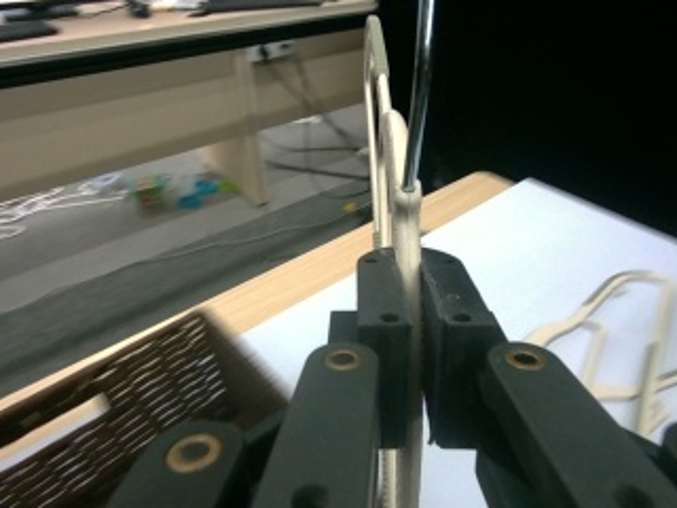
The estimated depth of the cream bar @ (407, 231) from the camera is 11.0 cm.
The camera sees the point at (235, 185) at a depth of 205.2 cm.
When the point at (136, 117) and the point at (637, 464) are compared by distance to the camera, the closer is the point at (637, 464).
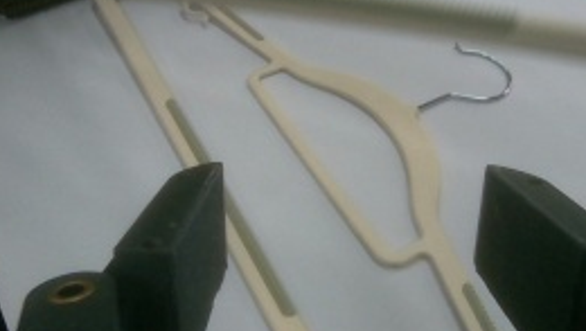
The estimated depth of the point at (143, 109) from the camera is 29.9 cm.
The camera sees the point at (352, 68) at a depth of 31.8 cm.
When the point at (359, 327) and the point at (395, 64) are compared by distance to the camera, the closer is the point at (359, 327).
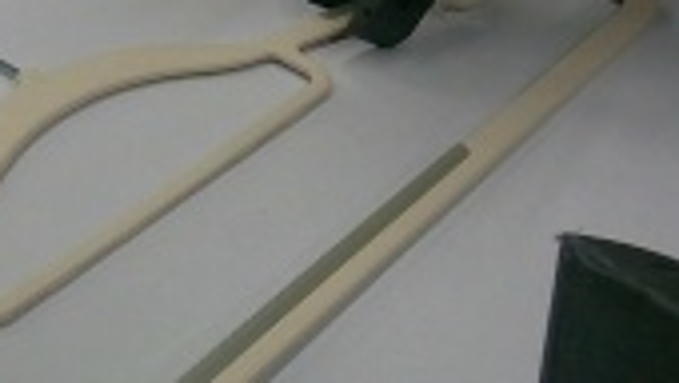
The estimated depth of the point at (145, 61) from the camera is 30.3 cm.
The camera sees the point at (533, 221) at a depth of 28.2 cm.
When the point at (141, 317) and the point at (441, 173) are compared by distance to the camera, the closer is the point at (141, 317).
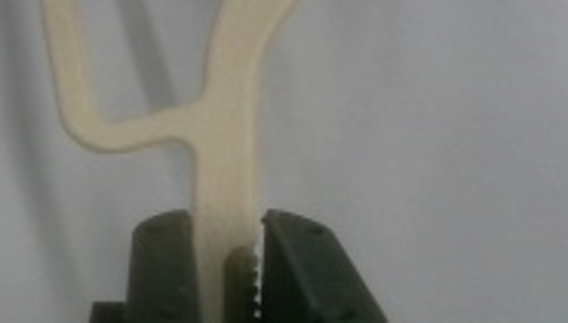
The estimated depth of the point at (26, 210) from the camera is 15.7 cm.
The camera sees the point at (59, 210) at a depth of 15.9 cm.
